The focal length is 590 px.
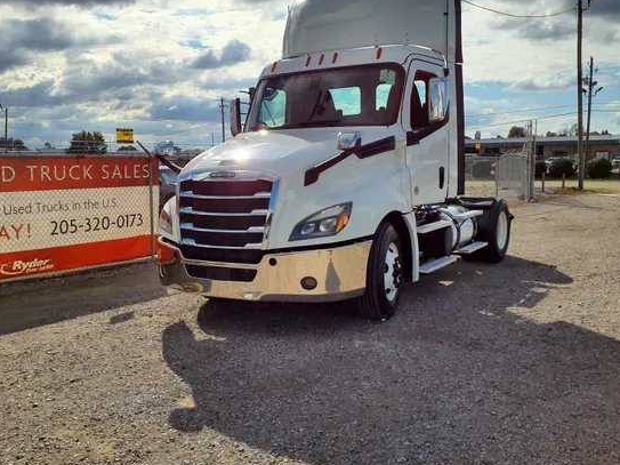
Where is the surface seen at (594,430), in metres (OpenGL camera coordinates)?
(1.83, -1.27, -3.79)

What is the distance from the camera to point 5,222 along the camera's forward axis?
805 cm

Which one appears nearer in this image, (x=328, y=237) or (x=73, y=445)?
(x=73, y=445)

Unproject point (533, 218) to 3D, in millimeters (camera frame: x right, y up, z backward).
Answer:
(6577, 405, -17292)

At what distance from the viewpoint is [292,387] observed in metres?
4.45

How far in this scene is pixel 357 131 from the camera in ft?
20.5

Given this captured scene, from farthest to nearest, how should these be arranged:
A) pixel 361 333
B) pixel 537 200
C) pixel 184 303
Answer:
pixel 537 200, pixel 184 303, pixel 361 333

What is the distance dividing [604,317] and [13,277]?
7580mm

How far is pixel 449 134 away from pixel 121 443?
18.5 feet

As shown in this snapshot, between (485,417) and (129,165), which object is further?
(129,165)

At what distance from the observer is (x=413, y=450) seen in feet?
11.5

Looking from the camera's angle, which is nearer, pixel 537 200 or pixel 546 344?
pixel 546 344

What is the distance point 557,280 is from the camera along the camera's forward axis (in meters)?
8.35

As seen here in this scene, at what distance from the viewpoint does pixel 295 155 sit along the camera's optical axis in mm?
5632

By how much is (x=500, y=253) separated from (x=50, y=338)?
7.14m

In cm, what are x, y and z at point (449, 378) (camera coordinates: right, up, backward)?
(109, -114, -460)

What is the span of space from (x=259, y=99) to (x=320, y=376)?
391 cm

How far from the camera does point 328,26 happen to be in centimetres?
797

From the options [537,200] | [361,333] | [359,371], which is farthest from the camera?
[537,200]

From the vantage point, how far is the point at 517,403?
13.7 feet

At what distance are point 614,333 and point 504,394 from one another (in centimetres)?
219

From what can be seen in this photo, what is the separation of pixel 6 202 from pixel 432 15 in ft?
20.5

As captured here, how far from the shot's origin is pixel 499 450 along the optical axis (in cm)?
350
